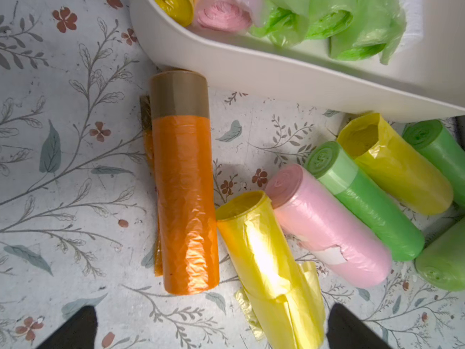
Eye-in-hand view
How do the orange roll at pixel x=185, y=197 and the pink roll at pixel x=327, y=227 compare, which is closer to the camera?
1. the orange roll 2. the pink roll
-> 1. the orange roll
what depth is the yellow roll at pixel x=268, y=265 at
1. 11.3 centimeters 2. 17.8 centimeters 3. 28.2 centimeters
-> 2. 17.8 centimeters
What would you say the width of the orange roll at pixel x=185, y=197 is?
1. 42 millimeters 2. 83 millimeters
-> 1. 42 millimeters
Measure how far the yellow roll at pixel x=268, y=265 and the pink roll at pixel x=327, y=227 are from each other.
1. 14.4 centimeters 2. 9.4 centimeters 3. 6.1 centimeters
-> 3. 6.1 centimeters
